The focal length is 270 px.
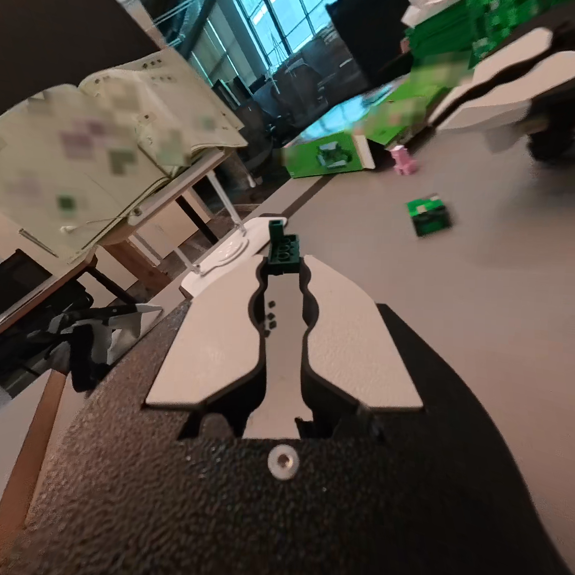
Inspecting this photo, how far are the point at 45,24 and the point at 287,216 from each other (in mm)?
448

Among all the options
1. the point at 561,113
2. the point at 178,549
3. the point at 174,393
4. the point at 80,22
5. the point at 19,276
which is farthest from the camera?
the point at 19,276

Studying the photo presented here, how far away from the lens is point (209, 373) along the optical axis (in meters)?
0.07

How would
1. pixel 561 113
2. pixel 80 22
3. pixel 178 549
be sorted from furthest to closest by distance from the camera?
pixel 80 22 > pixel 561 113 > pixel 178 549

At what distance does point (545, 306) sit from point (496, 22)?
0.37 metres

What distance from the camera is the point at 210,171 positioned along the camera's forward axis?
0.48 m

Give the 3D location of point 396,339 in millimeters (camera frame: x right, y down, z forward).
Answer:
(33, 15, 83)

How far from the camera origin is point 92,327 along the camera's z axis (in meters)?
0.43

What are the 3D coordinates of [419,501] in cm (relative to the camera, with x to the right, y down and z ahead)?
(2.2, 3.6, 4.7)

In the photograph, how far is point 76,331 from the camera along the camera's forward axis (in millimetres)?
405

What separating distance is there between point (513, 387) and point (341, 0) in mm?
1609

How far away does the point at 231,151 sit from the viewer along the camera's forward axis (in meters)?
0.48

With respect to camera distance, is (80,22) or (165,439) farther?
(80,22)

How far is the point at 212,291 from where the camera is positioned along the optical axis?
3.93 inches

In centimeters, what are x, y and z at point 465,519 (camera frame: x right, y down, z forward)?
(2.9, 3.7, 4.5)

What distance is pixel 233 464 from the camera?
50mm

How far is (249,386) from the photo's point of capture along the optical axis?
0.230 feet

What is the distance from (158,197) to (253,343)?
399 mm

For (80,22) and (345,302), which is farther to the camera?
(80,22)

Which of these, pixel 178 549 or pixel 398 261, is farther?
pixel 398 261

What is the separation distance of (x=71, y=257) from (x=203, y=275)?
0.690 feet

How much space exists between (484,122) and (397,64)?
3.692 ft

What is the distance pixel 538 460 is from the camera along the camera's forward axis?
0.438ft
